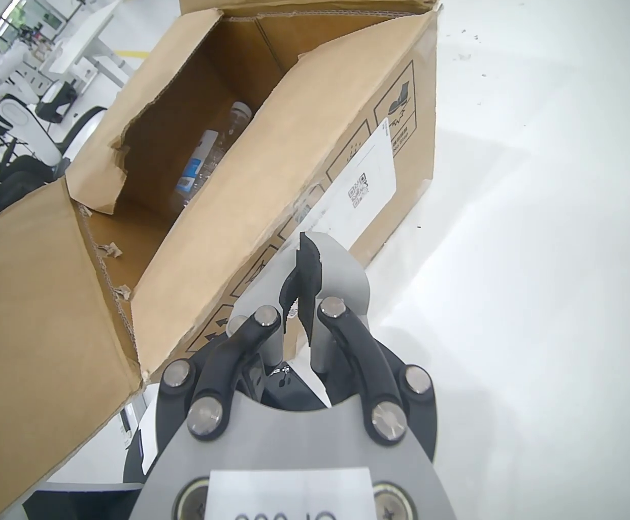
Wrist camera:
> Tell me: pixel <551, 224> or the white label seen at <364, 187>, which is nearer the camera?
white label seen at <364, 187>
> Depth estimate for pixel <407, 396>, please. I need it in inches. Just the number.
2.6
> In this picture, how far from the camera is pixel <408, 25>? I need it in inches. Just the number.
4.6
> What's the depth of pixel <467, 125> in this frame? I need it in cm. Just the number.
24.3
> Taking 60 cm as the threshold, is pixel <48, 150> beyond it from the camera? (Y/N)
Y
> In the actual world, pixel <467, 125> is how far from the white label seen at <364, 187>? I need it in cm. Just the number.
18.1
